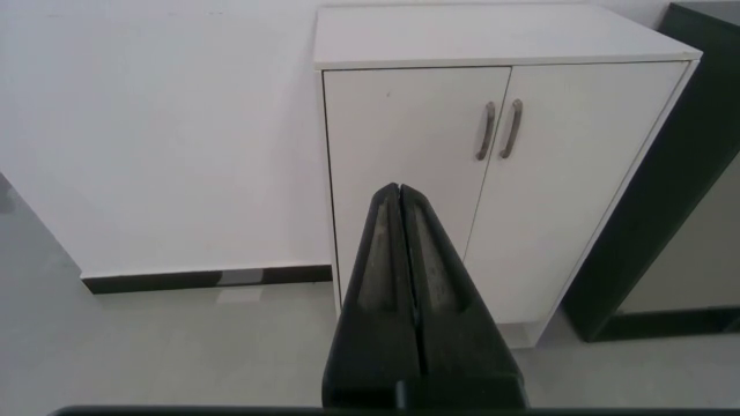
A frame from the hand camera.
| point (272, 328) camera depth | 117 cm |
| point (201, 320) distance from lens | 118 cm |
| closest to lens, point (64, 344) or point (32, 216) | Point (64, 344) |
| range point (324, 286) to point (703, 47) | 114 cm |
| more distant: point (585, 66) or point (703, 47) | Point (703, 47) |
